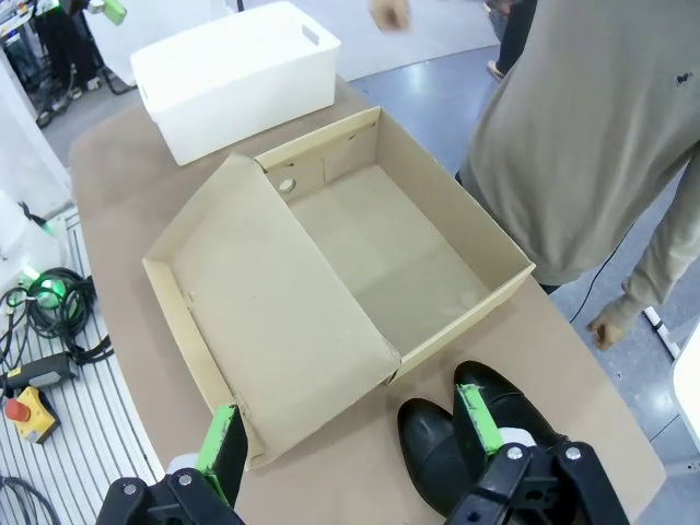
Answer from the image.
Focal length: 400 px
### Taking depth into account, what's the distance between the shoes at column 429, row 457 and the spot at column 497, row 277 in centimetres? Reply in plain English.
Roughly 24.0 cm.

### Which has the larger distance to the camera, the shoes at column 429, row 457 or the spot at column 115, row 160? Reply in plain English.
My answer is the spot at column 115, row 160.

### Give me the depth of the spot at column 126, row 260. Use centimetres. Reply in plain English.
Maybe 57.9 cm.

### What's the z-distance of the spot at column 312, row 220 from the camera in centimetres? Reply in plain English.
Its depth is about 57.5 cm.

